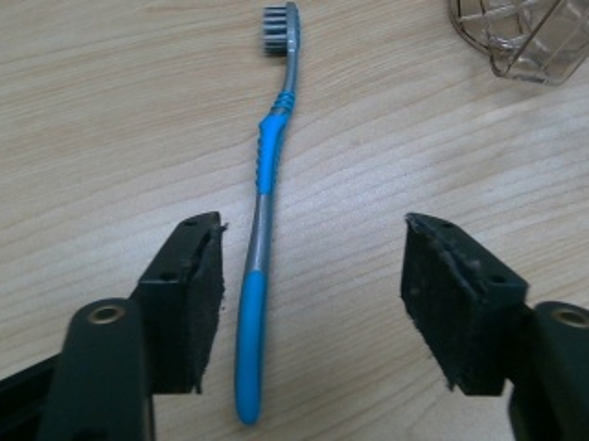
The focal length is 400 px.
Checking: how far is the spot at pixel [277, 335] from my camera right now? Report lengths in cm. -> Roughly 14.2 centimeters.
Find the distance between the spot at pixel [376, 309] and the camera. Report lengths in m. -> Roughly 0.145 meters.
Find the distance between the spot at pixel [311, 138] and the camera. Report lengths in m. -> Roughly 0.173 meters.
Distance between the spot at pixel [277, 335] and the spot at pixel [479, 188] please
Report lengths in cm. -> Roughly 9.9 centimeters.
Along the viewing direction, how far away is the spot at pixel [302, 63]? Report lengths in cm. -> Roughly 19.0 centimeters.
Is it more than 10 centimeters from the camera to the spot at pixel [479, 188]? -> Yes.
